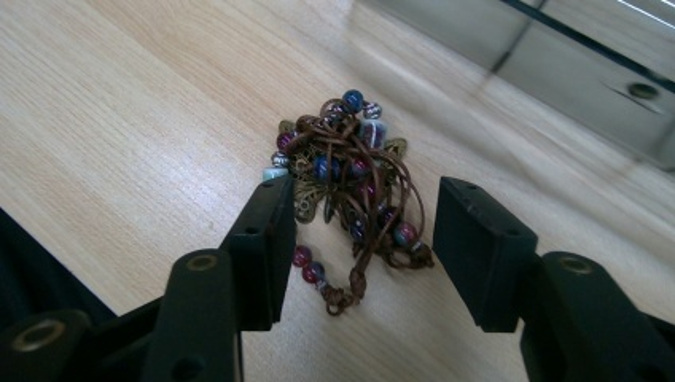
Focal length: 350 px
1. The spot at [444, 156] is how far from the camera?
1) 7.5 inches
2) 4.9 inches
2) 4.9 inches
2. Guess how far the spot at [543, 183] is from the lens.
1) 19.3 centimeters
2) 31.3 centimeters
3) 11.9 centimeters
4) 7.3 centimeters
3) 11.9 centimeters
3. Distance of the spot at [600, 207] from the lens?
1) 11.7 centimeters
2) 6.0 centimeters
1) 11.7 centimeters
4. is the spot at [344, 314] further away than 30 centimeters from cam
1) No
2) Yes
1) No
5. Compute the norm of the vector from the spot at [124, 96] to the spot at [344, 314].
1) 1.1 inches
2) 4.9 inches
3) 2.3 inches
2) 4.9 inches
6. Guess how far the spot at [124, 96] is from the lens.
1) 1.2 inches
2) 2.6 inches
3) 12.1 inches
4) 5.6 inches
4) 5.6 inches
